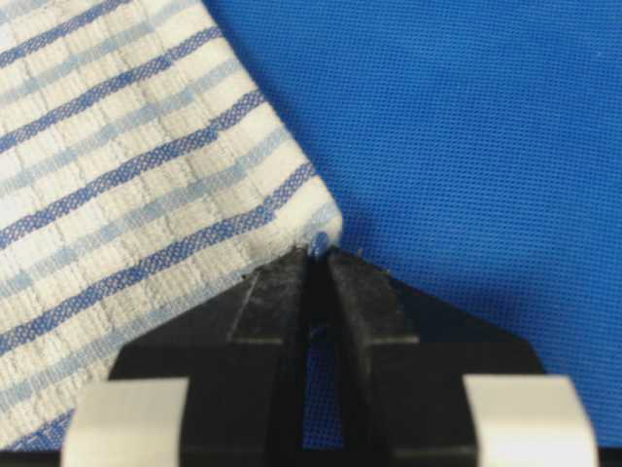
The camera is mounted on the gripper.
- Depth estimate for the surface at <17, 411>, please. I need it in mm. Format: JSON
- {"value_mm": 159}
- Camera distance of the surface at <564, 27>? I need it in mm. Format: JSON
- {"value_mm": 182}
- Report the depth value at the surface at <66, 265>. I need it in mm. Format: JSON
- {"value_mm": 165}
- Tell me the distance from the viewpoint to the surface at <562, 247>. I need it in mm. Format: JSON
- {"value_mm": 163}
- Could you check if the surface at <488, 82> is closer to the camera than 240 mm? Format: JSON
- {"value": true}
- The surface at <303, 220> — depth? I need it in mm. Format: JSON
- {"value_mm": 166}
